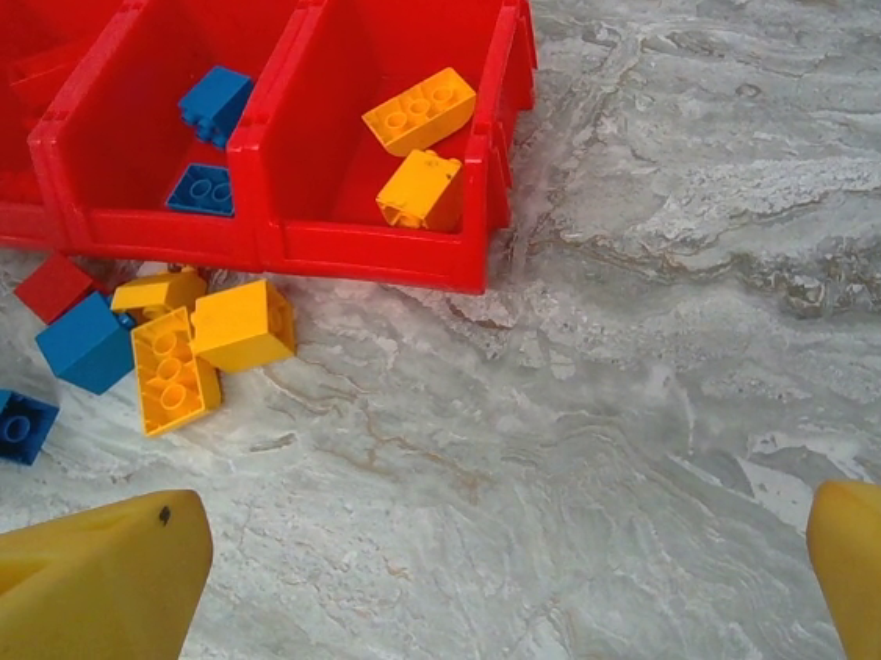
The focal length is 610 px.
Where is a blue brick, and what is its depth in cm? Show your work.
Position in the image: (85, 346)
Edge pixels: (68, 313), (118, 379)
Size in the image = sqrt((118 - 68)^2 + (379 - 313)^2) = 83 px
True size ≈ 4.3 cm
Distance = focal length * true size / size in the image = 610 * 4.3 / 83 = 31.6 cm
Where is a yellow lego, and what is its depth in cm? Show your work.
Position in the image: (426, 113)
Edge pixels: (378, 140), (471, 88)
Size in the image = sqrt((471 - 378)^2 + (140 - 88)^2) = 107 px
True size ≈ 6.4 cm
Distance = focal length * true size / size in the image = 610 * 6.4 / 107 = 36.5 cm
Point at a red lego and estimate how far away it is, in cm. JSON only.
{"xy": [57, 285], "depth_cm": 33.3}
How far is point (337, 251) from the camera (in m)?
0.304
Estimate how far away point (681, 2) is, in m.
0.412
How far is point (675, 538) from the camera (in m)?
0.257
